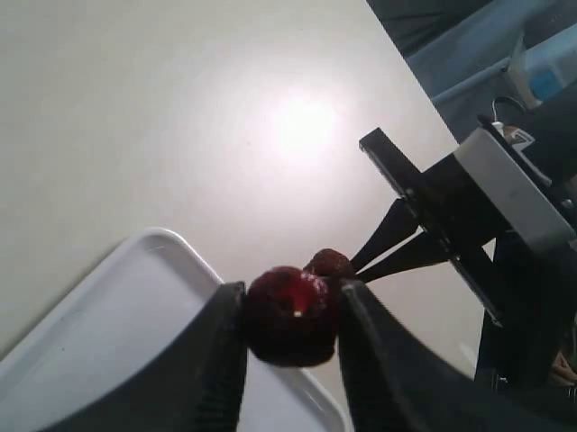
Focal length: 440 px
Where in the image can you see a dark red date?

x=290, y=317

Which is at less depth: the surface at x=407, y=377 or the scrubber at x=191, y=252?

No scrubber visible

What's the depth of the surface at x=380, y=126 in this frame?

Approx. 658mm

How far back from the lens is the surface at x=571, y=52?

Approx. 1563mm

